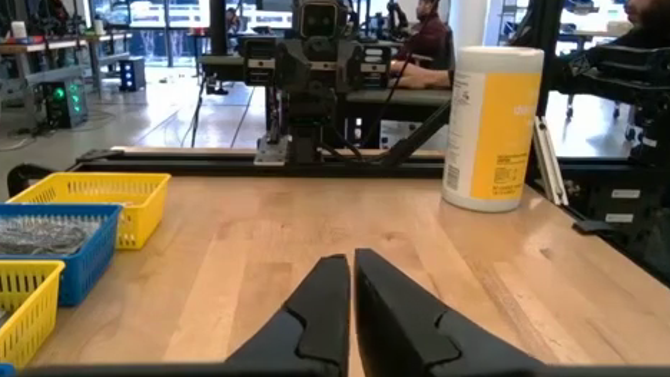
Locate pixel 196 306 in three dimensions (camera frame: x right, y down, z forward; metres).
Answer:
(-0.123, 0.104, 0.403)

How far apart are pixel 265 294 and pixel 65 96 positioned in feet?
13.27

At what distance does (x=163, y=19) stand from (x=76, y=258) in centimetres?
468.6

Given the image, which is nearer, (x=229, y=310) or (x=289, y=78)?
(x=229, y=310)

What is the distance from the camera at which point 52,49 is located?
377.5 centimetres

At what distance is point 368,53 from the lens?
0.57 m

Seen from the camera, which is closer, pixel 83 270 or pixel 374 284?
pixel 374 284

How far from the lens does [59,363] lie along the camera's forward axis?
328 millimetres

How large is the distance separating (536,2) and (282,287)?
1.854 ft

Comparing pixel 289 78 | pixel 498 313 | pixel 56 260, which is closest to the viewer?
pixel 56 260

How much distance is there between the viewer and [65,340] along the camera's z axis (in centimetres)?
35.2

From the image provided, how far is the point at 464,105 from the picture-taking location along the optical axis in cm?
59.7

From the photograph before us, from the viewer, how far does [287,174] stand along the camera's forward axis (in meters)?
0.73

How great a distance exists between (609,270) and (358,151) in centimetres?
39.6

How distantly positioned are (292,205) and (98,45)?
458.0cm

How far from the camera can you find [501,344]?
0.07m

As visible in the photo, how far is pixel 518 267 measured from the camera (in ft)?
1.62

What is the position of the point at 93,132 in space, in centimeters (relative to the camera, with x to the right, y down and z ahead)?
(-189.8, -43.8, 350.3)

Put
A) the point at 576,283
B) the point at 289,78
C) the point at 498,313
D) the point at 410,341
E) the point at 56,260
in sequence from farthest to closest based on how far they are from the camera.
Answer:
the point at 289,78 > the point at 576,283 > the point at 498,313 > the point at 56,260 > the point at 410,341

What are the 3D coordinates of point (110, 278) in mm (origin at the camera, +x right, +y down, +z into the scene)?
(-218, 88, 436)

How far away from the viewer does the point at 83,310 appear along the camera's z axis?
0.39 metres

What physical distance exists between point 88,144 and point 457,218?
129.40 inches

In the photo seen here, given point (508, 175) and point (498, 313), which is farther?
point (508, 175)
